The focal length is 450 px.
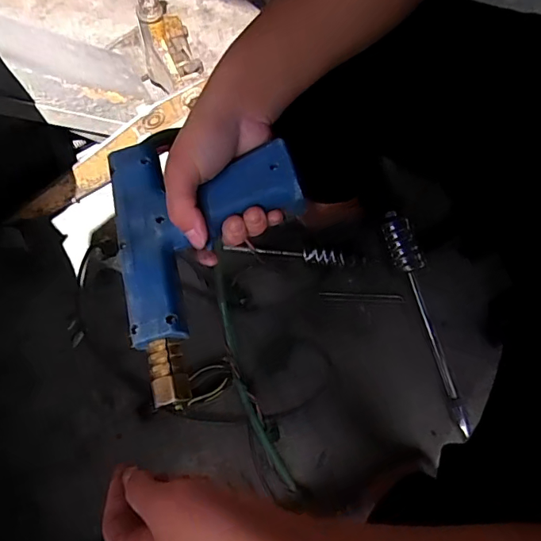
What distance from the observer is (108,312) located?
0.90 metres

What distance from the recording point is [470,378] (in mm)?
822

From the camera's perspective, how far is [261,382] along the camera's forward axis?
840mm

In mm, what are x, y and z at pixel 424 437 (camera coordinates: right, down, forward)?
(276, 298, 806)

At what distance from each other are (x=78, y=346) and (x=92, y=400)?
0.11 m

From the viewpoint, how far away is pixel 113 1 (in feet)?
3.66

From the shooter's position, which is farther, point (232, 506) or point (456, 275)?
point (456, 275)

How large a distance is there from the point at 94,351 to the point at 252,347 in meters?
0.32

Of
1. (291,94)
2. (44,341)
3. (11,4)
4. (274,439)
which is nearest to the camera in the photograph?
(291,94)

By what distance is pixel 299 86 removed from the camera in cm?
37.6

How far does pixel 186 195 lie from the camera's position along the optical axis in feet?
1.09

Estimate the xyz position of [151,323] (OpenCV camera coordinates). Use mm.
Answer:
(-86, 38, 327)

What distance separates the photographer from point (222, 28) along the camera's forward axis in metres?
1.04

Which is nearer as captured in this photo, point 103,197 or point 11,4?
point 103,197

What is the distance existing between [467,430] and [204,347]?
504 mm

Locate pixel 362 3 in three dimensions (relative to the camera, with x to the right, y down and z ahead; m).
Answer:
(0.074, -0.214, 0.362)

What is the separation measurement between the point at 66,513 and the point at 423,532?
0.77 metres

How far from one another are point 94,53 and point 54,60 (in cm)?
9.9

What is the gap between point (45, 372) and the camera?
908 millimetres

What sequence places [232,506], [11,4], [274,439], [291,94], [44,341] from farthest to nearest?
[11,4] > [44,341] > [274,439] > [291,94] > [232,506]

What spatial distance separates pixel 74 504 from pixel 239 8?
1.11 meters

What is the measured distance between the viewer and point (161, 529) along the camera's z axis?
0.29 meters

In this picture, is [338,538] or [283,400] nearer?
[338,538]
